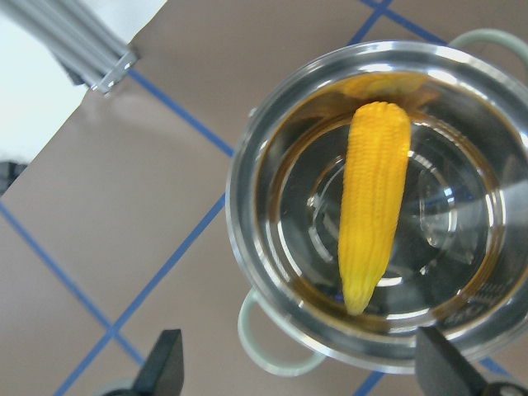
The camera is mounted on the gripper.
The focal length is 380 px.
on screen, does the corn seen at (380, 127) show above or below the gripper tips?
above
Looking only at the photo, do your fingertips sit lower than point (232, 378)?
no
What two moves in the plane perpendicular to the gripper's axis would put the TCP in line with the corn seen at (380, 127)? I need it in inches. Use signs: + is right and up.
(3.2, 3.9)
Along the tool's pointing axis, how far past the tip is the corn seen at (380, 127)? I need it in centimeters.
16.1
